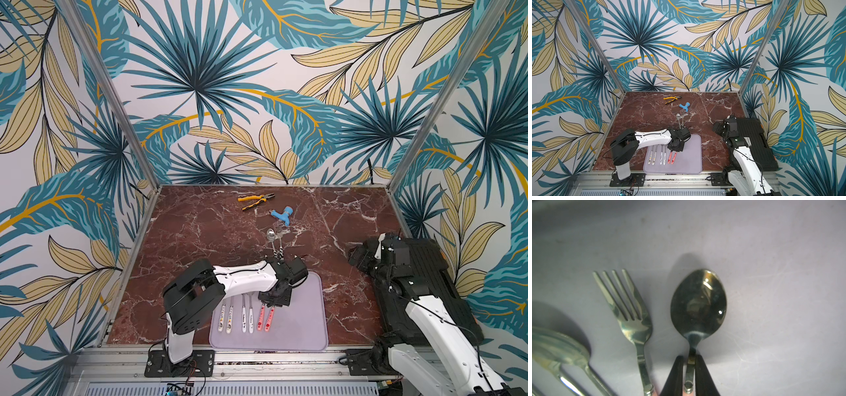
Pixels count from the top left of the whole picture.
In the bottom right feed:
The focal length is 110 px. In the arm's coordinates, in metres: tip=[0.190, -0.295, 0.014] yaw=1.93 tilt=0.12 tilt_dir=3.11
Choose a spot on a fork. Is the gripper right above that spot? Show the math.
Fork: at (636, 329)
Spot straight below the gripper: (688, 359)
Offset right in the picture ≈ -0.040 m
Offset up in the picture ≈ 0.031 m
Picture right, in the arm's axes = (cos(yaw), sin(yaw)) = (cos(1.93), sin(1.93)) = (-0.352, 0.936)
Picture up, in the arm's axes = (-sin(yaw), cos(yaw)) = (-0.936, -0.352)
Move = offset right * picture right + offset up * picture up = -0.040 * (-0.352, 0.936) + 0.031 * (-0.936, -0.352) = (-0.015, -0.048) m
Target = tip + move = (0.190, -0.295) + (-0.015, -0.048) = (0.175, -0.343) m
Distance to move = sqrt((-0.015)^2 + (-0.048)^2) = 0.050 m
Lined up (within 0.02 m)? 0.050 >= 0.02, so no
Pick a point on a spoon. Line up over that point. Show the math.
Spoon: at (698, 303)
Spot straight below the gripper: (688, 359)
Offset right in the picture ≈ 0.007 m
Offset up in the picture ≈ 0.052 m
Picture right, in the arm's axes = (cos(yaw), sin(yaw)) = (cos(1.93), sin(1.93)) = (-0.352, 0.936)
Picture up, in the arm's axes = (-sin(yaw), cos(yaw)) = (-0.936, -0.352)
Move = offset right * picture right + offset up * picture up = 0.007 * (-0.352, 0.936) + 0.052 * (-0.936, -0.352) = (-0.051, -0.012) m
Target = tip + move = (0.190, -0.295) + (-0.051, -0.012) = (0.139, -0.307) m
Distance to move = sqrt((-0.051)^2 + (-0.012)^2) = 0.052 m
Already lined up (within 0.02 m)? 0.052 >= 0.02, so no
